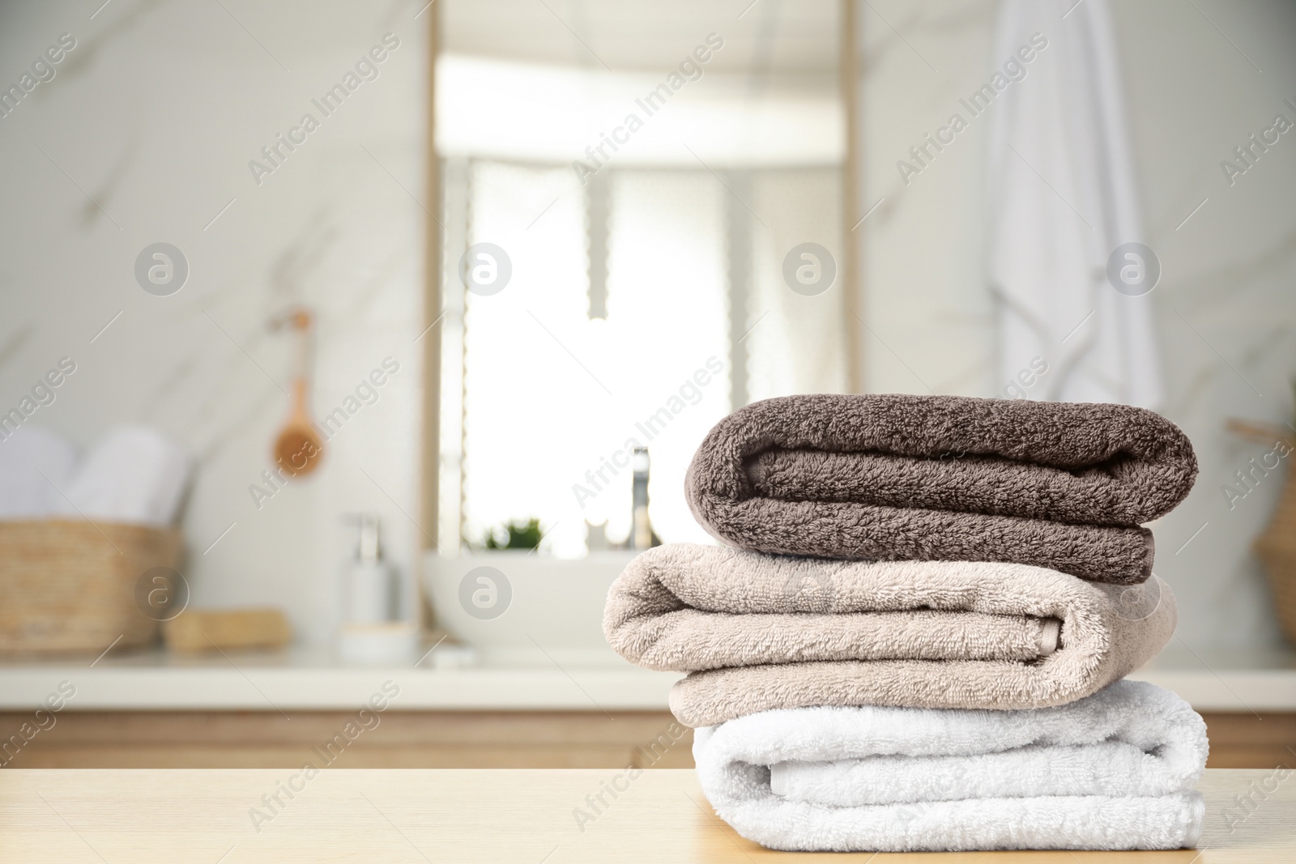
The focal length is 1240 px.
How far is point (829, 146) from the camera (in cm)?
203.3
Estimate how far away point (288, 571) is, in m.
2.02
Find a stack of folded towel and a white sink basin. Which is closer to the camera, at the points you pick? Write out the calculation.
Stack of folded towel: at (926, 623), depth ≈ 73.9 cm
White sink basin: at (525, 604), depth ≈ 175.6 cm
Comparison: 73.9 < 175.6
Answer: stack of folded towel
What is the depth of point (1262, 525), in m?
1.95
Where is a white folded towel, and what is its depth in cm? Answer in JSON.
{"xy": [962, 773], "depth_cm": 74.0}
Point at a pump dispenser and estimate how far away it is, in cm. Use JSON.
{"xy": [368, 576], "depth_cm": 193.7}
